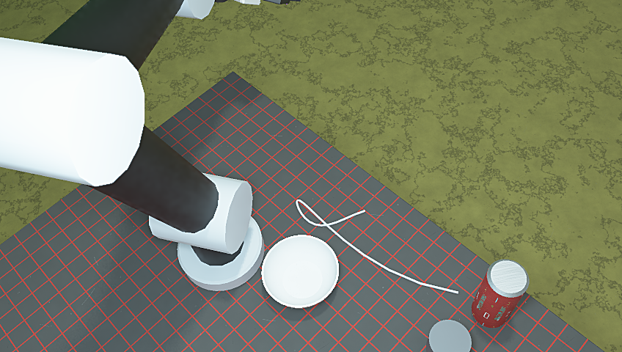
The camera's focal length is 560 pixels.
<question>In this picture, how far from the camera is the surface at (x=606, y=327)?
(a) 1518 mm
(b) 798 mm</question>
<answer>(a)</answer>
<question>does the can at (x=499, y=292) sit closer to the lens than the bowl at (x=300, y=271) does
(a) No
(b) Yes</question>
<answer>(b)</answer>
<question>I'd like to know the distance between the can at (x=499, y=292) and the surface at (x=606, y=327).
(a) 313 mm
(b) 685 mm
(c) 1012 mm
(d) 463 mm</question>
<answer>(c)</answer>
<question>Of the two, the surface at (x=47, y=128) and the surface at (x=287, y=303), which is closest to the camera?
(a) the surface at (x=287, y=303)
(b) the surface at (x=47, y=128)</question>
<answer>(b)</answer>
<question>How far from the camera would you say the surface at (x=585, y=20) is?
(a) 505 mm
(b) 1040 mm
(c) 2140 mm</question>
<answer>(c)</answer>
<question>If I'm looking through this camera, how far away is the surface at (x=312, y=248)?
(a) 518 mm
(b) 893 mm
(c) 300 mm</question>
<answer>(b)</answer>
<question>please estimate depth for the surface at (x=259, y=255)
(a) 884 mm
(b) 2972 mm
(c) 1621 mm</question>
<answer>(a)</answer>
